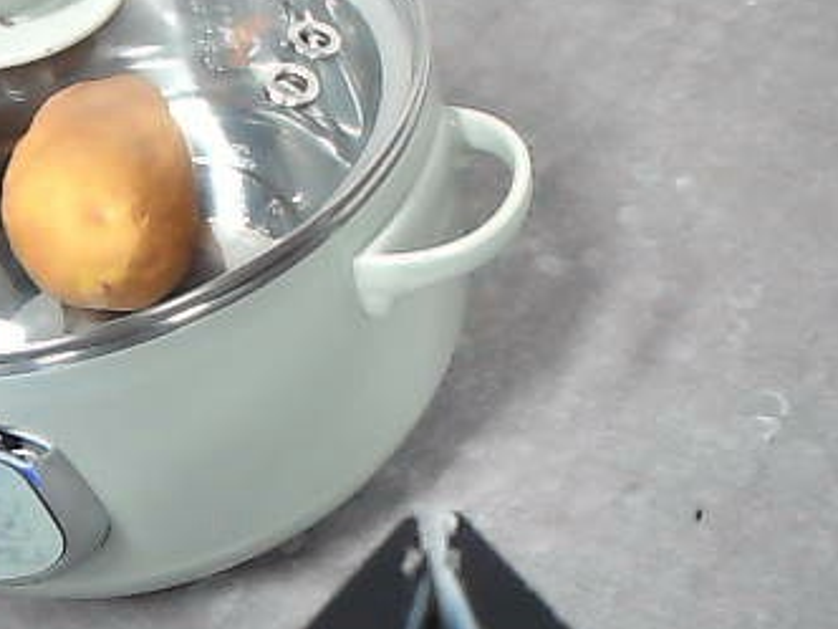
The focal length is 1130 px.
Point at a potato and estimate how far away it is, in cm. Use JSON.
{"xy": [97, 203], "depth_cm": 37.3}
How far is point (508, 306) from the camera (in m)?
0.460
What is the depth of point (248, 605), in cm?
38.3
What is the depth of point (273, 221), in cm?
44.1
